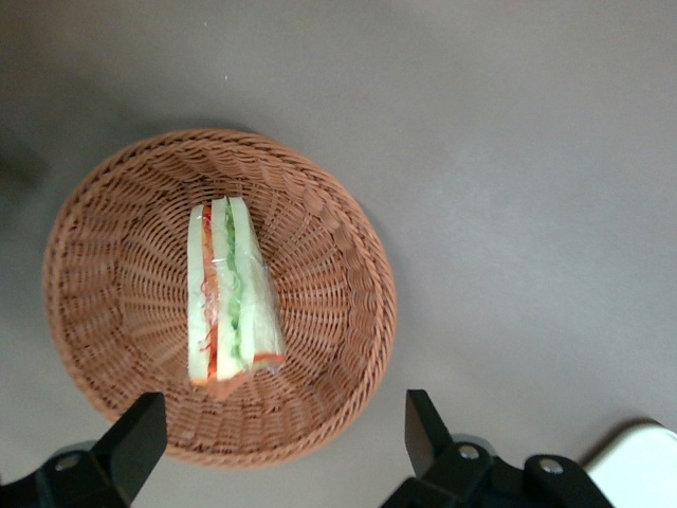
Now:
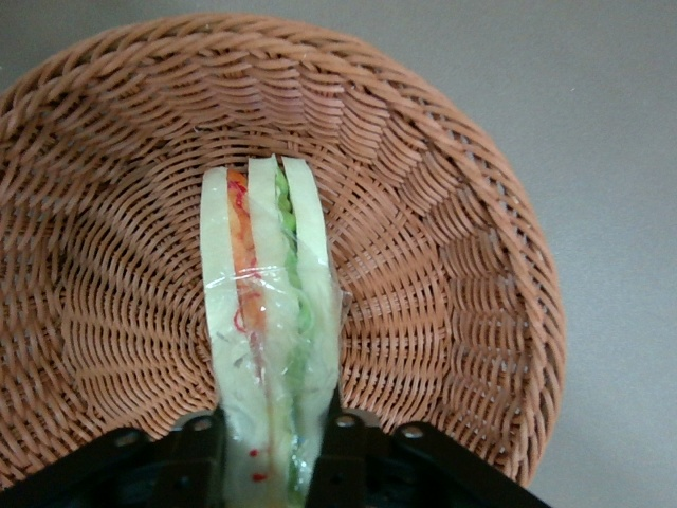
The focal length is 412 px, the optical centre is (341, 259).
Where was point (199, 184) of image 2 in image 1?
[188, 215]
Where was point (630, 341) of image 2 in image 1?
[461, 277]
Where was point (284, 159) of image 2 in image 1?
[230, 199]
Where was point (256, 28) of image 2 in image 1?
[204, 135]
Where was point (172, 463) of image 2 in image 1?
on the gripper
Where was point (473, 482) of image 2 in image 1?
on the gripper
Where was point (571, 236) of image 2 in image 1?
[414, 218]
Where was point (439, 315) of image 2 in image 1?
[338, 274]
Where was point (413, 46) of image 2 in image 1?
[302, 117]
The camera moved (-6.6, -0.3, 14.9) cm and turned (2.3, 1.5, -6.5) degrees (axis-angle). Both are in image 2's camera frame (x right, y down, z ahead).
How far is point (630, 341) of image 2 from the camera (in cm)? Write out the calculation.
In image 1: (461, 277)
Lens distortion: small
With the camera's turn undone = (461, 277) rotated by (-2.3, -1.5, 6.5) degrees = (446, 306)
Disparity in x = 446 - 630 = -184 px
Pixels from centre = 446 - 341 = 105 px
Depth = (focal length * move right - pixels from centre * move ahead) / disparity = (412 * (-6.6) - 105 * 14.9) / (-184) = (-2719.2 - 1564.5) / (-184) = -4283.7 / (-184) = 23.3 cm
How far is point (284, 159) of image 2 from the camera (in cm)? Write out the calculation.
In image 1: (230, 199)
Lens distortion: small
With the camera's turn undone = (230, 199) rotated by (-2.3, -1.5, 6.5) degrees = (226, 203)
Disparity in x = 226 - 284 = -58 px
Pixels from centre = 226 - 341 = -115 px
Depth = (focal length * move right - pixels from centre * move ahead) / disparity = (412 * (-6.6) - (-115) * 14.9) / (-58) = (-2719.2 - (-1713.5)) / (-58) = -1005.7 / (-58) = 17.3 cm
